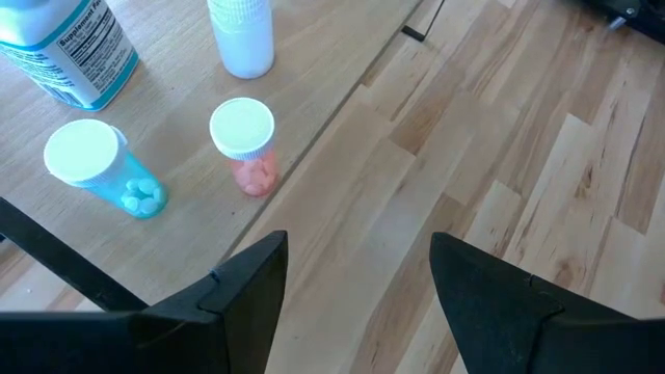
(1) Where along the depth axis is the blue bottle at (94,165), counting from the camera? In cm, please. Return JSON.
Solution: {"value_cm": 12.6}
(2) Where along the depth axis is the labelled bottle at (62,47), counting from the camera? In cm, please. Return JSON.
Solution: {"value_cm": 15.8}
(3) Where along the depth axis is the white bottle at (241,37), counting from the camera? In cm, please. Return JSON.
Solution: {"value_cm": 18.7}
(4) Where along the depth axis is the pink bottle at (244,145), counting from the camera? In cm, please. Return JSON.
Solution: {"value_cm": 13.6}
